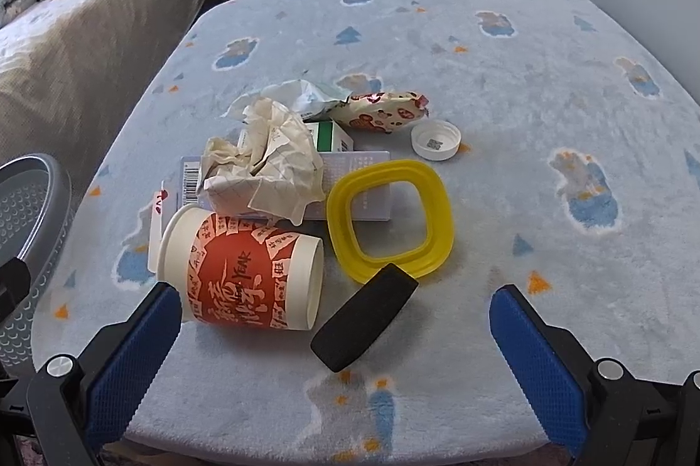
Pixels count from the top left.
Would it be a mistake to say the black oblong sponge-like block at (365,318) is farther from the camera than the snack wrapper?
=> Yes.
Suppose the black oblong sponge-like block at (365,318) and the white round cap at (435,141) were shifted, keeping their distances from the camera, so it looked straight through both. Which would be in front, the black oblong sponge-like block at (365,318) or the white round cap at (435,141)?
=> The black oblong sponge-like block.
